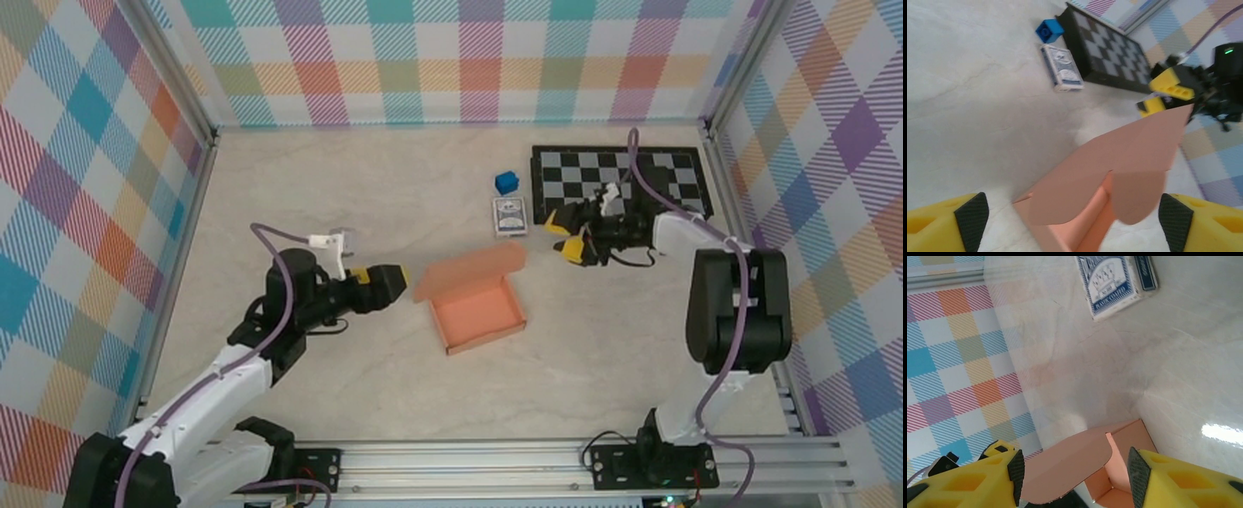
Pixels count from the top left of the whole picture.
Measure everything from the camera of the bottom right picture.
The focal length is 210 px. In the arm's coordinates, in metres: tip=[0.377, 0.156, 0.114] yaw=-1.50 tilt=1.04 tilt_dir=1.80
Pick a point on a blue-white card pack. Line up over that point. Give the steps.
Blue-white card pack: at (1116, 282)
Spot straight below the gripper: (1210, 388)
Offset right in the picture: about -0.078 m
Offset up in the picture: about 0.057 m
Picture right, in the arm's axes = (cos(yaw), sin(yaw)) = (cos(-1.50), sin(-1.50)) = (0.071, -0.997)
Picture up, in the arm's axes = (-sin(yaw), cos(yaw)) = (0.997, 0.071)
Move = offset right * picture right + offset up * picture up = -0.078 * (0.071, -0.997) + 0.057 * (0.997, 0.071) = (0.051, 0.082) m
Goal = tip + move = (0.377, 0.156) + (0.051, 0.082) = (0.428, 0.238) m
Length of the move = sqrt(0.051^2 + 0.082^2) = 0.097 m
Lined up before the move (within 0.02 m)? 0.097 >= 0.02, so no
